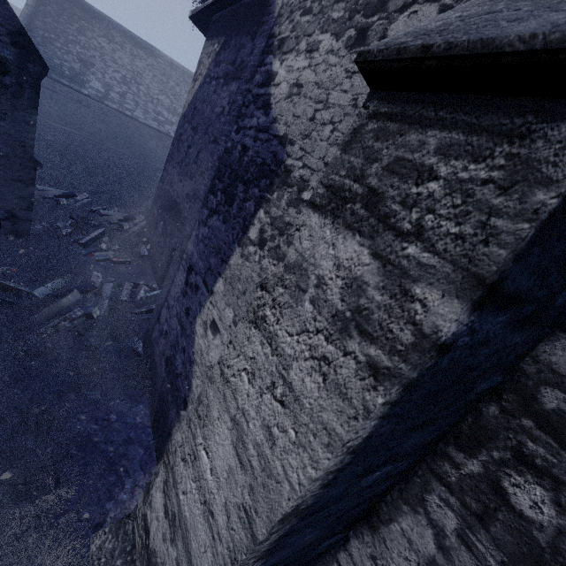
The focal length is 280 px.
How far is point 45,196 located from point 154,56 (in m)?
26.3

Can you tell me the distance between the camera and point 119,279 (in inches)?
304

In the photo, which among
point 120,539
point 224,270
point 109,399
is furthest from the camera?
point 109,399

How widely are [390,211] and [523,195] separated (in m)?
0.28

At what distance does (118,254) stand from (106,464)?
6465 millimetres

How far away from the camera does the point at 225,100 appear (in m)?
6.34

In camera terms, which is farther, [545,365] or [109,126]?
[109,126]

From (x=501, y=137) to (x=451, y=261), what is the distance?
0.28 metres

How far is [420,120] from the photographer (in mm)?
751

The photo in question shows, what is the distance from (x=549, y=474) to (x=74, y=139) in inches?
952

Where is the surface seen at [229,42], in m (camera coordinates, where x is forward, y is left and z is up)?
(6.82, 1.29, 5.78)

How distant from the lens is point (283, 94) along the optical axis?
126 inches

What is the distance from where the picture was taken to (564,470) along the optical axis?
1088mm

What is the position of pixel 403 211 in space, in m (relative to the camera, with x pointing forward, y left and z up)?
(0.73, -0.31, 0.18)

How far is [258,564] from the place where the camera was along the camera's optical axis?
102 centimetres

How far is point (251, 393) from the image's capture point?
3.38 ft

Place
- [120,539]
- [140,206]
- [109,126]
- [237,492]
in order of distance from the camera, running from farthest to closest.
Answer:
[109,126], [140,206], [120,539], [237,492]

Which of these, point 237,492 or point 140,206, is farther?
point 140,206

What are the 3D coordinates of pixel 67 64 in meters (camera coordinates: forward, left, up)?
(21.23, 16.16, 16.42)

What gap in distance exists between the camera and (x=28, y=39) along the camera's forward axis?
507cm

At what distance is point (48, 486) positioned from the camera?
125 inches

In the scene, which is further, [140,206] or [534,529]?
[140,206]

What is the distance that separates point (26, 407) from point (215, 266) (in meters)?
3.11
